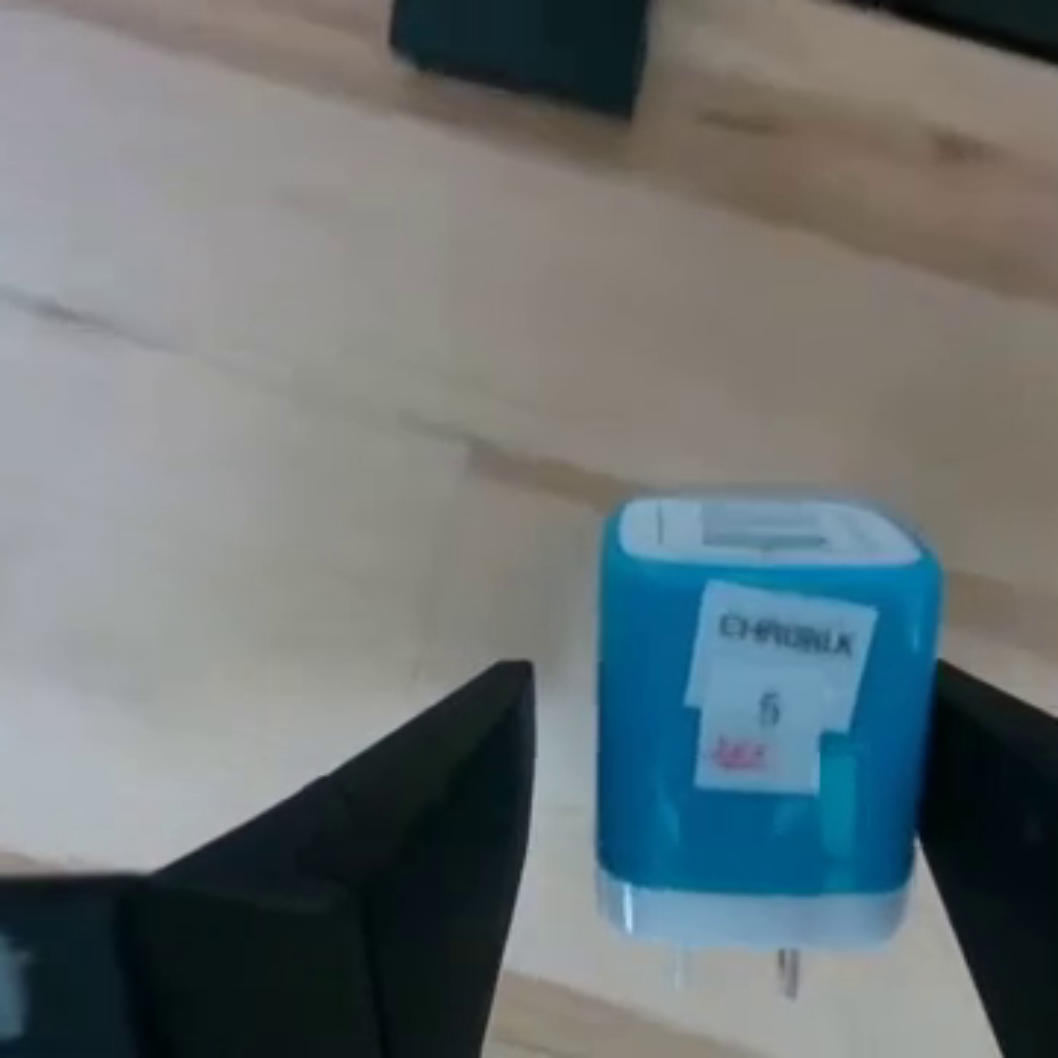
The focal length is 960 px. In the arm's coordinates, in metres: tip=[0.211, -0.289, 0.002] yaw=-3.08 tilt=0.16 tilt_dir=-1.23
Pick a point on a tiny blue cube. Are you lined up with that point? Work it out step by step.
Tiny blue cube: at (765, 721)
Spot straight below the gripper: (727, 704)
Offset right in the image ≈ 0.002 m
Offset up in the image ≈ 0.006 m
Image right, in the arm's axes = (cos(yaw), sin(yaw)) = (cos(-3.08), sin(-3.08)) = (-0.998, -0.062)
Image up, in the arm's axes = (-sin(yaw), cos(yaw)) = (0.062, -0.998)
Move = offset right * image right + offset up * image up = 0.002 * (-0.998, -0.062) + 0.006 * (0.062, -0.998) = (-0.002, -0.006) m
New position = tip + move = (0.211, -0.289) + (-0.002, -0.006) = (0.209, -0.295) m
Distance to move = sqrt((-0.002)^2 + (-0.006)^2) = 0.006 m
Lined up (within 0.02 m)? 0.006 < 0.02, so yes
